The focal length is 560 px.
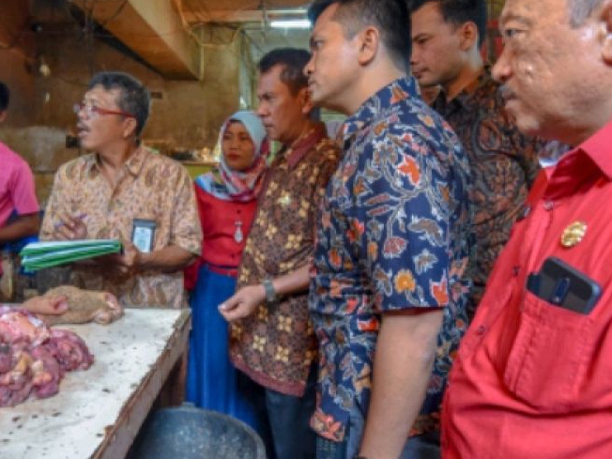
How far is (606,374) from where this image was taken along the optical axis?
35.7 inches

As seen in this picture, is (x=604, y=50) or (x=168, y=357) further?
(x=168, y=357)

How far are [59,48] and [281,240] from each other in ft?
21.9

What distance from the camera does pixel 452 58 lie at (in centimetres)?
255

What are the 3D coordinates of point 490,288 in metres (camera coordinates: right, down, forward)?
(0.39, 0.13, 1.27)

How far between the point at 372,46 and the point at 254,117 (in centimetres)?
186

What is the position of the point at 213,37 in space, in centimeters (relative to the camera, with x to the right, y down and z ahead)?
(-151, -311, 888)

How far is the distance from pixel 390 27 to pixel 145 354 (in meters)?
1.23

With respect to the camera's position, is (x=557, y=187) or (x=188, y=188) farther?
(x=188, y=188)

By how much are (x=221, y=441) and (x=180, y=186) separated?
4.32 feet

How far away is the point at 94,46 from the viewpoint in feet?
26.2

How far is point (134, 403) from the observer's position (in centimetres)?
139

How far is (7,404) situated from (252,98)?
9141 millimetres

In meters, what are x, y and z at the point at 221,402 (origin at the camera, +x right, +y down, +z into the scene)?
(-0.51, 1.03, 3.36)

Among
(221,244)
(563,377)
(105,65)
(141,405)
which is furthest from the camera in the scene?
(105,65)

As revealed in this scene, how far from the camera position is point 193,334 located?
3498 mm

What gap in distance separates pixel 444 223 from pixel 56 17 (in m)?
7.41

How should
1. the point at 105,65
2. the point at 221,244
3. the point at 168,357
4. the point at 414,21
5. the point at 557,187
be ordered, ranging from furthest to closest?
1. the point at 105,65
2. the point at 221,244
3. the point at 414,21
4. the point at 168,357
5. the point at 557,187

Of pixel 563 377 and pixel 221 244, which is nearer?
pixel 563 377

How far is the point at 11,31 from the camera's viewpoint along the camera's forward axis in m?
6.34

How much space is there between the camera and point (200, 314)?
3.45 metres

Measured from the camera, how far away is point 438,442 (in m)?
1.74

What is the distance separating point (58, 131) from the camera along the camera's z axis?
7.68m
